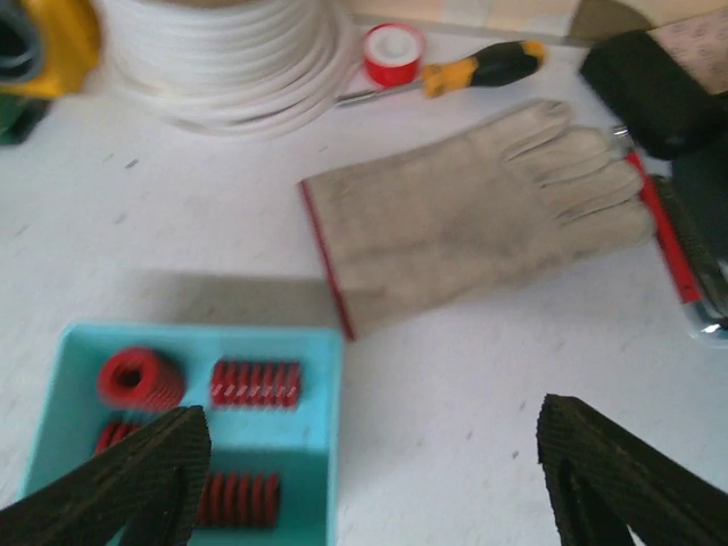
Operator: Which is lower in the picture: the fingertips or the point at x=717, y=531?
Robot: The point at x=717, y=531.
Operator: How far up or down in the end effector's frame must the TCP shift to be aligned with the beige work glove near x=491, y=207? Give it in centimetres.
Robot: 3.0 centimetres down.
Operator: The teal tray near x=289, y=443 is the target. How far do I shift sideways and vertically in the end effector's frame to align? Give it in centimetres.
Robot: 4.7 centimetres left; 14.5 centimetres down.
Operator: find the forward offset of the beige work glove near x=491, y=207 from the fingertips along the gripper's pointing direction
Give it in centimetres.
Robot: 23.5 centimetres.
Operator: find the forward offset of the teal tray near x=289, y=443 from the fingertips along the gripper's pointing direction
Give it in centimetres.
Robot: 12.4 centimetres.
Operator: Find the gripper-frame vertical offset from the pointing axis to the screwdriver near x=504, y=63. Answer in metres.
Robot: 0.063 metres up.
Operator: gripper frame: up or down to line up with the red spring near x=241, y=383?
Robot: Down.
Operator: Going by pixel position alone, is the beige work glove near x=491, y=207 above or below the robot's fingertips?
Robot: Above.
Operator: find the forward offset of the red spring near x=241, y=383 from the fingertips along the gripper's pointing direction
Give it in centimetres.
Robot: 12.8 centimetres.
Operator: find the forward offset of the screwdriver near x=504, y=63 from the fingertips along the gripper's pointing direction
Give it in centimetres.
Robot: 33.2 centimetres.
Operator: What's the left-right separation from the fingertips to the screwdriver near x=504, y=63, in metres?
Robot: 0.112 metres right.
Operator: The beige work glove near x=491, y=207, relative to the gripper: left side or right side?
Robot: Right.
